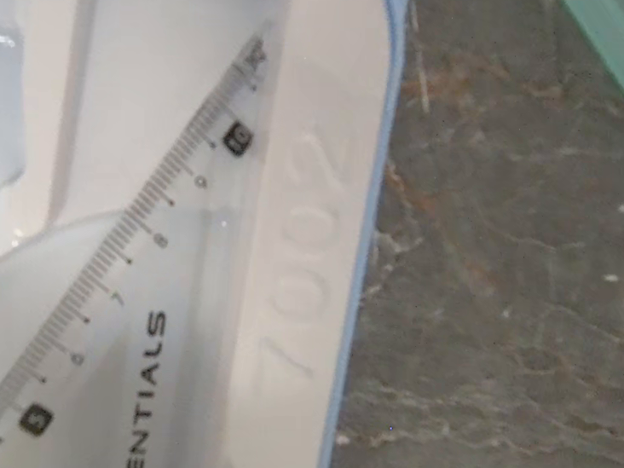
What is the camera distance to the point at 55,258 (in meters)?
0.08

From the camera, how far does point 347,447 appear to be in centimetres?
11.1

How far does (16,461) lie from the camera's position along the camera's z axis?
7.2 centimetres

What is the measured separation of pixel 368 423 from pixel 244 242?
0.05m

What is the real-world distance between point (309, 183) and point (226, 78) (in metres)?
0.02

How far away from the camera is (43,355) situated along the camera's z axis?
73mm

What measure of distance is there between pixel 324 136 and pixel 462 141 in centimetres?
3.9

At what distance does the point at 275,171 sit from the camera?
0.268 ft

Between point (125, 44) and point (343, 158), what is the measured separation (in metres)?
0.03

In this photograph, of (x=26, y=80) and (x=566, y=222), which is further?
(x=566, y=222)

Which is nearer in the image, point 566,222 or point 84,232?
point 84,232

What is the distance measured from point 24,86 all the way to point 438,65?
0.236ft

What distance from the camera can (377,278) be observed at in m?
0.11

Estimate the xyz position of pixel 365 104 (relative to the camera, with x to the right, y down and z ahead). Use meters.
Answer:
(0.007, -0.017, 0.086)

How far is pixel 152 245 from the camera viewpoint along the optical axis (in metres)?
0.08

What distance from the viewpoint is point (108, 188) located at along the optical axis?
3.03 inches

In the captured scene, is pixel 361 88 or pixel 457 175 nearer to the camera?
pixel 361 88

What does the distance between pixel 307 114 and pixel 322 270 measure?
0.82 inches

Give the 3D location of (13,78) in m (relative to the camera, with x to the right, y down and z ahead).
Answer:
(-0.042, -0.020, 0.075)

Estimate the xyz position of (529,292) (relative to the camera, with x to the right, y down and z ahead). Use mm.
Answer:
(41, 11, 122)

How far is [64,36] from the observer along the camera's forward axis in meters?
0.07
